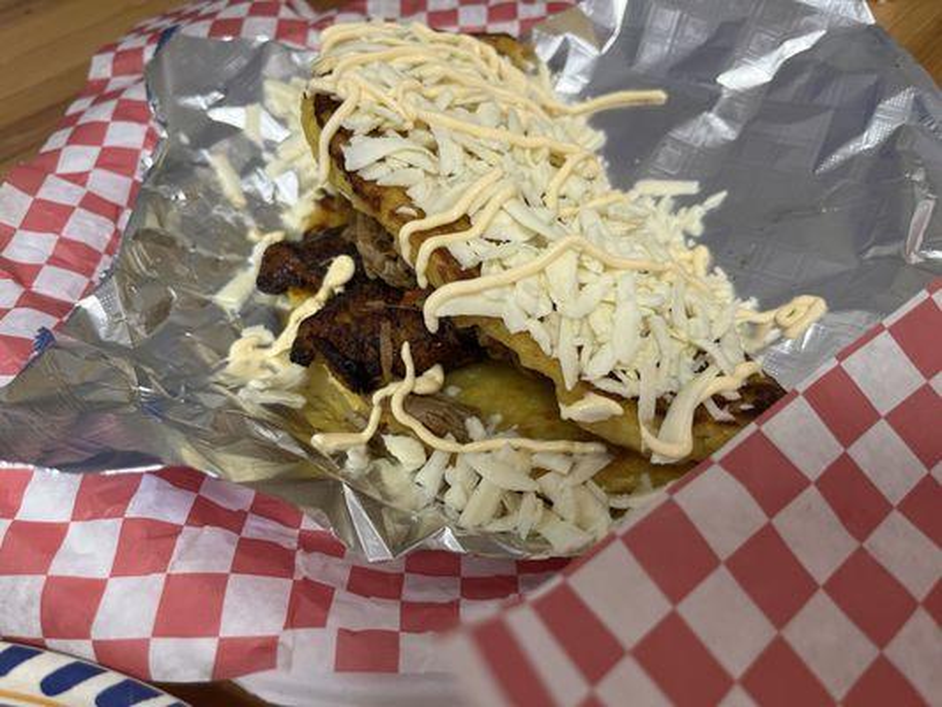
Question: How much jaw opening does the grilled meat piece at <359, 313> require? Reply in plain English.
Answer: About 0.046 m across.

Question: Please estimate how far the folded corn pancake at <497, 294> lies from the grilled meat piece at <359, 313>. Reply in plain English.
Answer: approx 0.064 m

